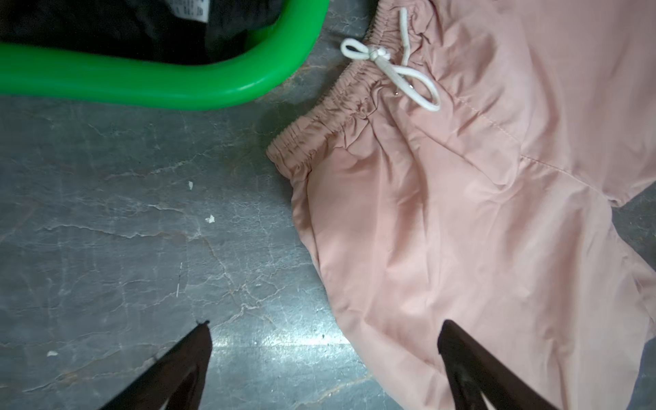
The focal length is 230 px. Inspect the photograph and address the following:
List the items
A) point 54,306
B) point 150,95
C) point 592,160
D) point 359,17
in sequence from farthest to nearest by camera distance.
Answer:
point 592,160 > point 359,17 > point 54,306 > point 150,95

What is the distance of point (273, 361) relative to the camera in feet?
0.64

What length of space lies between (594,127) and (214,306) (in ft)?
1.43

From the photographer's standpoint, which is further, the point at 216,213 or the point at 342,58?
the point at 342,58

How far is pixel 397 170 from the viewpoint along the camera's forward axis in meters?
0.19

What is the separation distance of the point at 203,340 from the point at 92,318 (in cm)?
15.0

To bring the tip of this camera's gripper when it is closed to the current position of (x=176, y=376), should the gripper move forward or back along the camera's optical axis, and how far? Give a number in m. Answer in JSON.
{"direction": "back", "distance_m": 0.021}

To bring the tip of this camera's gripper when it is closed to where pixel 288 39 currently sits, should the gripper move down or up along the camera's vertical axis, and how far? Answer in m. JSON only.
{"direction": "up", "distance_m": 0.119}

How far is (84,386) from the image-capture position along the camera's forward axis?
0.17m

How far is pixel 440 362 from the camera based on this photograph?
0.660 ft

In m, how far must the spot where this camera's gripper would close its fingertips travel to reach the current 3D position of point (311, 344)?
0.13

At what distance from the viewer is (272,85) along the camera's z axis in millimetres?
104

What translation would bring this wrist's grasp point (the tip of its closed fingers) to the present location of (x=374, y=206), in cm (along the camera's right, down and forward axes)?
(3.8, -4.9, 8.1)

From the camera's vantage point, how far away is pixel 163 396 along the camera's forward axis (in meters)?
0.07

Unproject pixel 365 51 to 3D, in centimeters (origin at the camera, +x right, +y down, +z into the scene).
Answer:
(3.2, -11.4, 18.5)

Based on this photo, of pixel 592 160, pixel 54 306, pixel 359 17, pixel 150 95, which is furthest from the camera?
pixel 592 160

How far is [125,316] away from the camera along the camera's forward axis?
6.81 inches

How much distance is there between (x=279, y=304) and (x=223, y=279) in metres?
0.05

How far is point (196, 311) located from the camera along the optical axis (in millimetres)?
183

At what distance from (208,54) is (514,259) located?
31.3 centimetres

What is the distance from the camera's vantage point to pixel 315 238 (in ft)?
0.56

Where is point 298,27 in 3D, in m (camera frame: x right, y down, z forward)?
(-0.012, -0.074, 0.103)

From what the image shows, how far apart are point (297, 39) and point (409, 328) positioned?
0.20 metres

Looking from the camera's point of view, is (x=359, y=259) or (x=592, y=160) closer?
(x=359, y=259)

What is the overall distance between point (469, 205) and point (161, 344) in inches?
11.06

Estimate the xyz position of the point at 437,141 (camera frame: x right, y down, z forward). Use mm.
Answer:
(93, -48, 192)

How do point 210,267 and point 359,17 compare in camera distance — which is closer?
point 210,267
